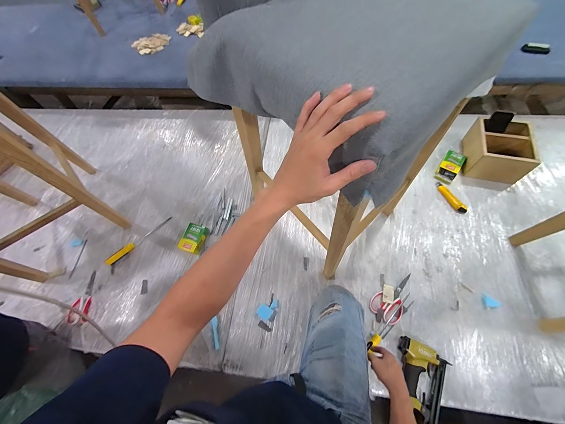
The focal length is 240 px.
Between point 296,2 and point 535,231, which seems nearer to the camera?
point 296,2

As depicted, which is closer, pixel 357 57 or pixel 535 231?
pixel 357 57

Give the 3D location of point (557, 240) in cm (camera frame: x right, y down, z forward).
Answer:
(98.8, 10.2, 87.6)

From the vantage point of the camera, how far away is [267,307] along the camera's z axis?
2.775 feet

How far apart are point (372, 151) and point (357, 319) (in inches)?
21.12

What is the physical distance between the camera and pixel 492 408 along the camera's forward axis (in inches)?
27.13

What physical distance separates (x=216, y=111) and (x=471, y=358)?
1.511 meters

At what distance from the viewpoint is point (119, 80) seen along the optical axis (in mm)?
1408

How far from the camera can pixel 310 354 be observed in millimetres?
608

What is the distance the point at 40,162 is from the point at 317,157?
2.843ft

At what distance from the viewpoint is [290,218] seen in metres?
0.999

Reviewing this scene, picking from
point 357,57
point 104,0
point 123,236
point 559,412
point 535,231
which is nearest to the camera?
point 357,57

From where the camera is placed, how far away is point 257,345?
31.48 inches

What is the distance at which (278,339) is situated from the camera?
2.637ft

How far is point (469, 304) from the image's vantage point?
0.820 m

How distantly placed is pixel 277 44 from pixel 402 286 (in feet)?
2.738

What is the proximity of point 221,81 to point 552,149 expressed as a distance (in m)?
1.461

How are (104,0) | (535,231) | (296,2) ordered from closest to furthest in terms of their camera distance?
(296,2)
(535,231)
(104,0)

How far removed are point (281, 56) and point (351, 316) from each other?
2.067 feet

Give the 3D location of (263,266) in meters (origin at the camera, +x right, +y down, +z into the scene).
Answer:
(-0.069, 0.205, 0.911)

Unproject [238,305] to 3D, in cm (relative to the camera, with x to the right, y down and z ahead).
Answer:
(-15.4, 33.0, 85.9)

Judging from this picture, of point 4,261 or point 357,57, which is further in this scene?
point 4,261

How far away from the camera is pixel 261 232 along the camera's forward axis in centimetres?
34.1
